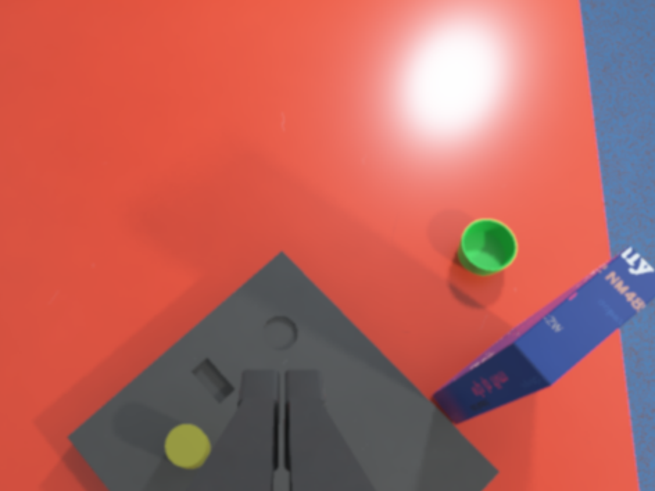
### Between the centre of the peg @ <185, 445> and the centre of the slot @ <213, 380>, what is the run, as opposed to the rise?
About 4.7 centimeters

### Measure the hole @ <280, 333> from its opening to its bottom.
About 0.3 centimeters

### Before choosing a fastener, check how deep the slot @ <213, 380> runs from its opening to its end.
About 0.6 centimeters

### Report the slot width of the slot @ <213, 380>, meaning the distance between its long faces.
About 1.5 centimeters

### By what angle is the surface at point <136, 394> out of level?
About 0°

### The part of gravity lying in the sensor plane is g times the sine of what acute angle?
About 21°

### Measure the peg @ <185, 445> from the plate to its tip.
About 3.0 centimeters

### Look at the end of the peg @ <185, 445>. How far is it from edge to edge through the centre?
About 2.6 centimeters

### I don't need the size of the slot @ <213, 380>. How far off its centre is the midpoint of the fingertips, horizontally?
About 7.2 centimeters

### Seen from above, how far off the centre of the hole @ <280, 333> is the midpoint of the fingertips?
About 9.3 centimeters

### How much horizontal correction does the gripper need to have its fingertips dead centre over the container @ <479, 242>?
About 22.9 centimeters

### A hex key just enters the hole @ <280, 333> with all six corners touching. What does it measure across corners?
About 2.5 centimeters

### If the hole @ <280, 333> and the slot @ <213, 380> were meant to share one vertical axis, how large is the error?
About 5.7 centimeters

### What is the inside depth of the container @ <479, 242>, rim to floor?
About 1.8 centimeters

